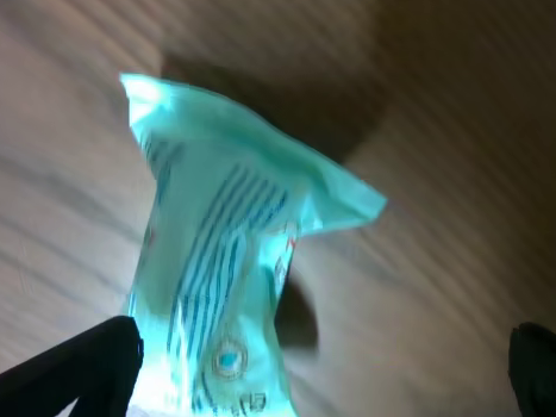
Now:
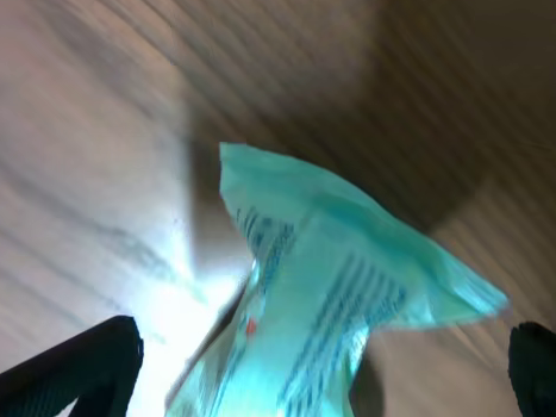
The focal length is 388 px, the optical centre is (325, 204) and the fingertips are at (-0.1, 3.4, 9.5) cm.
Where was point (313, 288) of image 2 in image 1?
[199, 194]
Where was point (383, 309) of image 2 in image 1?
[265, 211]
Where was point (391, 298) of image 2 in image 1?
[272, 201]
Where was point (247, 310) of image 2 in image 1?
[150, 225]
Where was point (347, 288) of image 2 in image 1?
[229, 192]
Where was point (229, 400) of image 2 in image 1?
[137, 307]
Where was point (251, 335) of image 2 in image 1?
[151, 244]
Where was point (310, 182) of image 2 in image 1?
[204, 109]
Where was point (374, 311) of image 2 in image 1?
[254, 213]
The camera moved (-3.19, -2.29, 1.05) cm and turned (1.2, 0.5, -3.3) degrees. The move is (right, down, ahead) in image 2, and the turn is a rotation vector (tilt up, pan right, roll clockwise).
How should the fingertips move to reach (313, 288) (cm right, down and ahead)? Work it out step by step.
In image 1: (199, 194)
Lens distortion: small
With the camera's turn undone = (199, 194) rotated by (-1.2, -0.5, 3.3) degrees = (196, 195)
Parallax in x = 196 - 313 = -117 px
Pixels from centre = 196 - 325 = -129 px
Depth = (focal length * move right - pixels from centre * move ahead) / parallax = (388 * (-3.19) - (-129) * 1.05) / (-117) = (-1237.72 - (-135.45)) / (-117) = -1102.27 / (-117) = 9.4 cm
Right of the camera = (x - centre x) * depth / focal length = (313 - 325) * 9.4 / 388 = -0.3 cm
Down from the camera = (y - centre y) * depth / focal length = (288 - 204) * 9.4 / 388 = 2.0 cm
Offset = (right, down, depth) - fingertips = (-0.3, 2.0, 9.4) - (-0.1, 3.4, 9.5) = (-0.2, -1.4, -0.1) cm
Between the fingers? maybe
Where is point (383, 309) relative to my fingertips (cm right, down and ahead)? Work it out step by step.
In image 1: (265, 211)
Lens distortion: small
With the camera's turn undone = (265, 211) rotated by (-1.2, -0.5, 3.3) degrees = (261, 216)
Parallax in x = 261 - 383 = -122 px
Pixels from centre = 261 - 325 = -64 px
Depth = (focal length * move right - pixels from centre * move ahead) / parallax = (388 * (-3.19) - (-64) * 1.05) / (-122) = (-1237.72 - (-67.2)) / (-122) = -1170.52 / (-122) = 9.6 cm
Right of the camera = (x - centre x) * depth / focal length = (383 - 325) * 9.6 / 388 = 1.4 cm
Down from the camera = (y - centre y) * depth / focal length = (309 - 204) * 9.6 / 388 = 2.6 cm
Offset = (right, down, depth) - fingertips = (1.4, 2.6, 9.6) - (-0.1, 3.4, 9.5) = (1.5, -0.8, 0.1) cm
Between the fingers? yes
